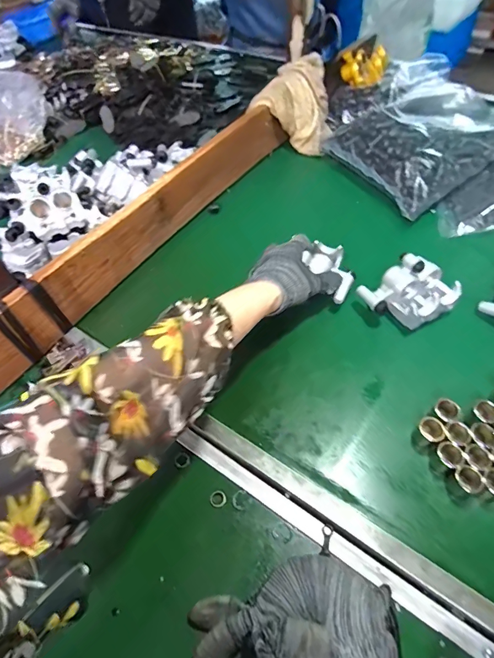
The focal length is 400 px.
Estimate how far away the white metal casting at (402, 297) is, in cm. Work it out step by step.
Opposite edges: (371, 311), (436, 265)
Actual size ≈ 9.9 cm
Size in the image = √((436 − 371)² + (311 − 265)²) = 80 px
Distance from the camera = focal length × actual size ÷ size in the image = 400 × 9.9 ÷ 80 = 49.5 cm
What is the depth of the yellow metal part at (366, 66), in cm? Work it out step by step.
Opposite edges: (340, 66), (387, 66)
Actual size ≈ 9.2 cm
Size in the image = 387 − 340 = 47 px
Distance from the camera = focal length × actual size ÷ size in the image = 400 × 9.2 ÷ 47 = 78.3 cm
